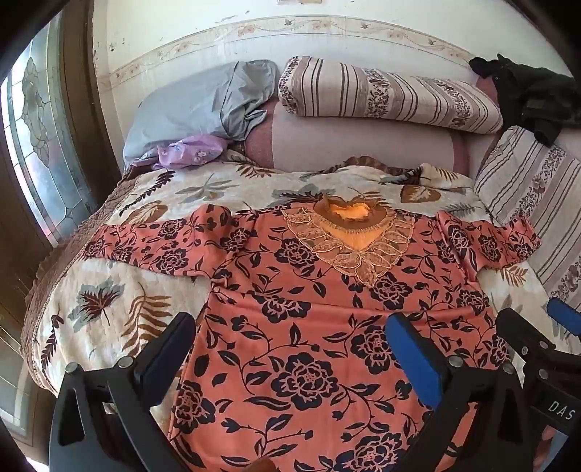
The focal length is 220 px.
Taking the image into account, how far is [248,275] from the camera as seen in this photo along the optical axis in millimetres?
345

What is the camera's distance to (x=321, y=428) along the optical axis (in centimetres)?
18.0

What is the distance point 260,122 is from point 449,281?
0.667 meters

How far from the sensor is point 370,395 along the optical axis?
0.203 m

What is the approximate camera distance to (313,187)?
55.7cm

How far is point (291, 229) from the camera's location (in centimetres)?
42.9

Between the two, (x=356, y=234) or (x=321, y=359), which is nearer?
(x=321, y=359)

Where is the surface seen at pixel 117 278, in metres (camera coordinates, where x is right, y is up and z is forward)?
(-0.333, -0.056, 0.336)

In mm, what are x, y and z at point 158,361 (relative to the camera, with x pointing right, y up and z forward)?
(-50, -43, 67)

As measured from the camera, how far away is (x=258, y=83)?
25.70 inches

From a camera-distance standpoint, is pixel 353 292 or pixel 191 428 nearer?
pixel 191 428

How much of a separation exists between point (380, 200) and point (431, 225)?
0.464 ft

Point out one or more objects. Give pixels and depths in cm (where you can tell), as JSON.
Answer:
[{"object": "grey-blue pillow", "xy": [203, 105], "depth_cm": 60.7}, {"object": "black garment", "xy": [533, 94]}, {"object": "lilac cloth", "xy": [189, 151], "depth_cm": 57.3}, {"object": "leaf-patterned bedspread", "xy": [109, 291], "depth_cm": 31.5}, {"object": "striped pillow", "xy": [381, 94], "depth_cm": 44.1}, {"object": "window", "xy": [40, 145]}]

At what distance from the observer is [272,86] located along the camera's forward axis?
2.244 ft

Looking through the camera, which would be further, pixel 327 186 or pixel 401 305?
pixel 327 186

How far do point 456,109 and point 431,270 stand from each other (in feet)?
1.656

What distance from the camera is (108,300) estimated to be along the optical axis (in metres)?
0.298

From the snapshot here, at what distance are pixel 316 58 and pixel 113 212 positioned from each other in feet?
2.657
